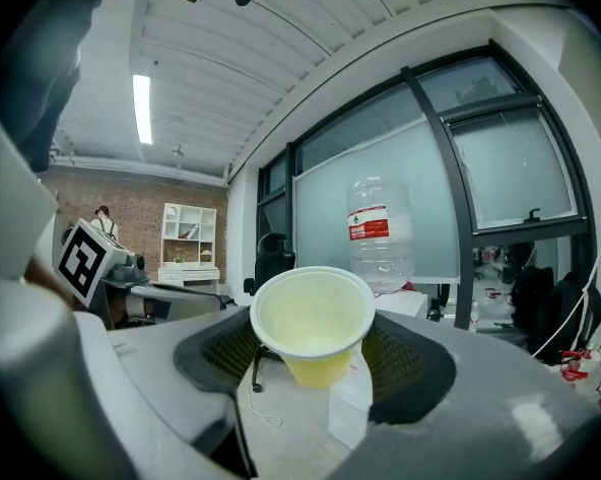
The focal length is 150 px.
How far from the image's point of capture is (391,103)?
0.944 m

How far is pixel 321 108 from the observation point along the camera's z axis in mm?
1341

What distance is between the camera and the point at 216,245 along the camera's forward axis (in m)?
2.993

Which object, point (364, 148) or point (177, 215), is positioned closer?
point (364, 148)

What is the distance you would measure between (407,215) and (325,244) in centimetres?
107.9

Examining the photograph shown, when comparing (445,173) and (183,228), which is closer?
(445,173)

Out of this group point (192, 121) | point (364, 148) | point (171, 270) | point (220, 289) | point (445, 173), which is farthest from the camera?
point (220, 289)

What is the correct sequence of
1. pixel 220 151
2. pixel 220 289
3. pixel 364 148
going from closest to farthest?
pixel 364 148
pixel 220 151
pixel 220 289

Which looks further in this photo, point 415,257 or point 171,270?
point 171,270

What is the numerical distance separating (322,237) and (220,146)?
2353 millimetres

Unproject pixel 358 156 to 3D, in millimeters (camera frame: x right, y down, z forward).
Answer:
(516, -748, 1214)

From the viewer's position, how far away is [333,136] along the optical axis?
146.4 cm

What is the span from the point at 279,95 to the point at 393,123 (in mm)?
1329

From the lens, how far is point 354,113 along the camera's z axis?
1245mm

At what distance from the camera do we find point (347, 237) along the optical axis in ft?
4.276

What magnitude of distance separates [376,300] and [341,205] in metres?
1.053

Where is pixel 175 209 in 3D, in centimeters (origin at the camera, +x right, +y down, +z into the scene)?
(-233.9, -55.3, 241.0)

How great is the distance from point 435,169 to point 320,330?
3.991 feet

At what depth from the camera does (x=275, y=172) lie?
2.420 meters

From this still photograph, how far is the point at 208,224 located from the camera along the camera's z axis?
280.8cm

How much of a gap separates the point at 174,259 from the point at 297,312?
338.3 centimetres

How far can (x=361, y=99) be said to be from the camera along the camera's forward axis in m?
1.128

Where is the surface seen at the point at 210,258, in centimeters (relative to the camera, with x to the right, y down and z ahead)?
(-180.9, 37.0, 286.5)
